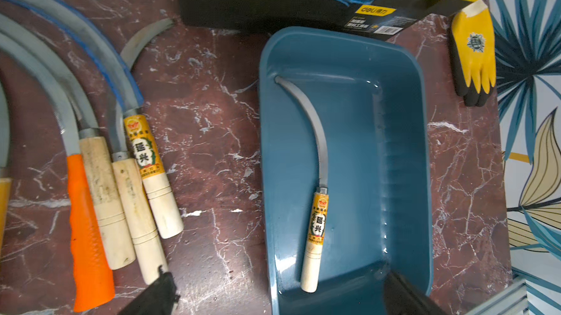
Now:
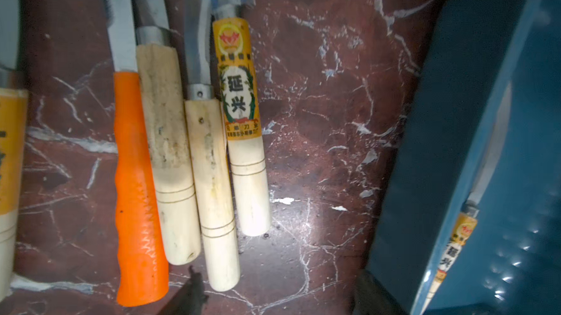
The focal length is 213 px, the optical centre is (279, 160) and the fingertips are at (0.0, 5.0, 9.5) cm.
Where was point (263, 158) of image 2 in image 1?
[168, 185]
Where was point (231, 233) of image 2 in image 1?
[154, 239]
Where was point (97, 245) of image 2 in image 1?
[57, 275]
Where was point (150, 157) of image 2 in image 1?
[92, 199]
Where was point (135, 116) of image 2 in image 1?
[81, 178]
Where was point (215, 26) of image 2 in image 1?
[125, 121]
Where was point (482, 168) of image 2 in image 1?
[320, 163]
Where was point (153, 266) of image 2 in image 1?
[100, 275]
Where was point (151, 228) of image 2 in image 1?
[97, 247]
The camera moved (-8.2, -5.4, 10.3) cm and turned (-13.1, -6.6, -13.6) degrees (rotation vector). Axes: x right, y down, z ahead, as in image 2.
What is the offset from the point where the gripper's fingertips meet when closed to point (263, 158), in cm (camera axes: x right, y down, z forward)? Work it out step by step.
Match in image 1: (168, 185)
Lens distortion: small
With the camera's turn undone = (168, 185) rotated by (13.1, 6.6, 13.6) degrees = (199, 113)
Shift in x = 199 - 263 = -64 px
Pixels from centre = 199 - 279 = -80 px
Depth = (focal length × move right - pixels from centre × move ahead) / shift = (213 × (-8.2) - (-80) × 10.3) / (-64) = (-1746.6 - (-824)) / (-64) = -922.6 / (-64) = 14.4 cm
Right of the camera = (x - centre x) × depth / focal length = (263 - 279) × 14.4 / 213 = -1.1 cm
Down from the camera = (y - centre y) × depth / focal length = (158 - 160) × 14.4 / 213 = -0.1 cm
Offset = (right, down, depth) - fingertips = (-1.1, -0.1, 14.4) - (0.0, 5.0, 9.5) = (-1.1, -5.1, 4.9) cm
Between the fingers? no
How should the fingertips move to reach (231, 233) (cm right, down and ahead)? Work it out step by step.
Match in image 1: (154, 239)
Lens distortion: small
With the camera's turn undone = (154, 239) rotated by (13.1, 6.6, 13.6) degrees = (181, 159)
Shift in y = 159 - 233 = -74 px
Pixels from centre = 159 - 160 = -1 px
Depth = (focal length × move down - pixels from centre × move ahead) / shift = (213 × (-5.4) - (-1) × 10.3) / (-74) = (-1150.2 - (-10.3)) / (-74) = -1139.9 / (-74) = 15.4 cm
Right of the camera ≈ -3.5 cm
Down from the camera ≈ 5.0 cm
Offset = (right, down, depth) - fingertips = (-3.5, 5.0, 15.4) - (0.0, 5.0, 9.5) = (-3.5, 0.0, 5.9) cm
Between the fingers? no
